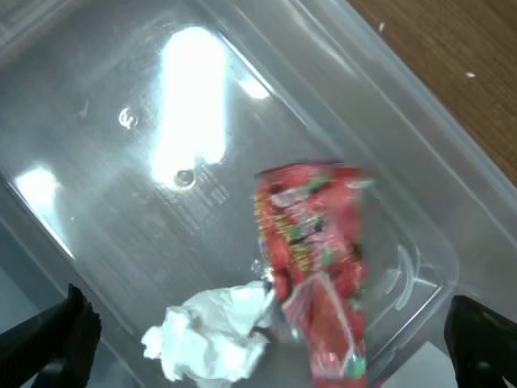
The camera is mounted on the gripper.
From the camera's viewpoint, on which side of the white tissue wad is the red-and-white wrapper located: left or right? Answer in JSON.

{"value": "right"}

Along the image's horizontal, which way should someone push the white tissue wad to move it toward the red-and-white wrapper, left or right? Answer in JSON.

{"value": "right"}

